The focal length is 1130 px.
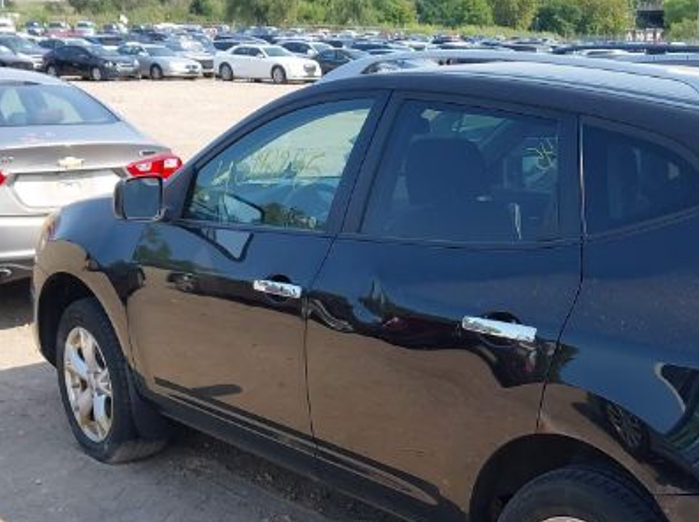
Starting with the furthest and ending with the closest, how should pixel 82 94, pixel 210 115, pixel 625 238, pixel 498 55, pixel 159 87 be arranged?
pixel 159 87 > pixel 210 115 > pixel 82 94 > pixel 498 55 > pixel 625 238

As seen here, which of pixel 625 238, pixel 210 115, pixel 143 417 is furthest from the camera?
pixel 210 115

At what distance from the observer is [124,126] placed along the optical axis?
8369 mm

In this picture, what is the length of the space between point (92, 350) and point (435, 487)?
234 centimetres

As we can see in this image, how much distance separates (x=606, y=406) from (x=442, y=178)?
1082mm

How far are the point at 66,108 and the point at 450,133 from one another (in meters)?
5.34

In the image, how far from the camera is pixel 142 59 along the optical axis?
157 feet

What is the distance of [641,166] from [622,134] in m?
0.12

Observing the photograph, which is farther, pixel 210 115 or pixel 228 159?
pixel 210 115

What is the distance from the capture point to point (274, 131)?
4.40 m

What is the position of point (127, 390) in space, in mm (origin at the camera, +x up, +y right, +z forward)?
(-574, -961, 5112)

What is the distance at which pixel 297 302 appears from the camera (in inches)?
154

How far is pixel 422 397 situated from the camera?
3.40 metres

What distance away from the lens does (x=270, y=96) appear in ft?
112

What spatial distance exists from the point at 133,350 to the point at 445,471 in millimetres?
1997

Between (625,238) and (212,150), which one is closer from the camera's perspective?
(625,238)

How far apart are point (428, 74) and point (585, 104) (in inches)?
30.0

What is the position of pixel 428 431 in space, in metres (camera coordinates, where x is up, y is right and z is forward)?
(-0.52, 0.24, 3.42)

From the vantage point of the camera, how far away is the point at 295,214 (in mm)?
4103

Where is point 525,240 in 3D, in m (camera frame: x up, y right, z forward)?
(0.06, 0.50, 3.20)

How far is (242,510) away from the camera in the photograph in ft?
15.5

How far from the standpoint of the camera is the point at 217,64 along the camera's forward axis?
4919 centimetres

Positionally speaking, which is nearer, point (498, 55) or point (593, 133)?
point (593, 133)
